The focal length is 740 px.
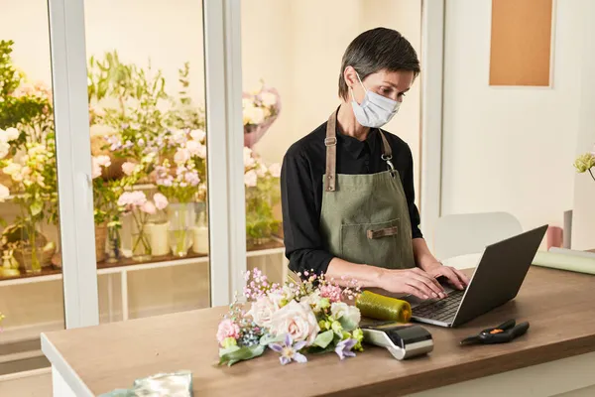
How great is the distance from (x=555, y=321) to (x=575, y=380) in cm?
15

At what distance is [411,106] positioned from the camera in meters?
4.14

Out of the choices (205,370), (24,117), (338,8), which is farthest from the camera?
(338,8)

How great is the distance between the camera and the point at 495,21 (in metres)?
3.79

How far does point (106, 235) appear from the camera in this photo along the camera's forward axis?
3363 mm

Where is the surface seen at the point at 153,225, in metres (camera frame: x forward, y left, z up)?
(3.48, 0.68, -0.13)

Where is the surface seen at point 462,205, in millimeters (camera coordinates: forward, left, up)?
(4129, -916, -41)

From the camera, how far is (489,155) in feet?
12.9

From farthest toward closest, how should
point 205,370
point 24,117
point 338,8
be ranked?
point 338,8, point 24,117, point 205,370

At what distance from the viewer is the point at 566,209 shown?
11.4ft

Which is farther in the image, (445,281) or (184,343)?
(445,281)

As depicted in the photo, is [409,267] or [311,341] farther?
[409,267]

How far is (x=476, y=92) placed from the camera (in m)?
3.97

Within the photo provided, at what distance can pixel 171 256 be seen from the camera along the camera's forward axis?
3562 mm

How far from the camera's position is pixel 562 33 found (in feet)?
11.2

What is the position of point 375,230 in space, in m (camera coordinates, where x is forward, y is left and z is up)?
(2.24, -0.23, -0.10)

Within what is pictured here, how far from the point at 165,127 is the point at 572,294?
6.80ft

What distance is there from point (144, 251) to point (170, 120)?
2.05ft

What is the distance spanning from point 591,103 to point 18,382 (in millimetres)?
2743

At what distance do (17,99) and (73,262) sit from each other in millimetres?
732

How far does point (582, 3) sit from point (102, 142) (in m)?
2.21

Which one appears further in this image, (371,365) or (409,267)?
(409,267)

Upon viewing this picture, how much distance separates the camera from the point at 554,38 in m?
3.46
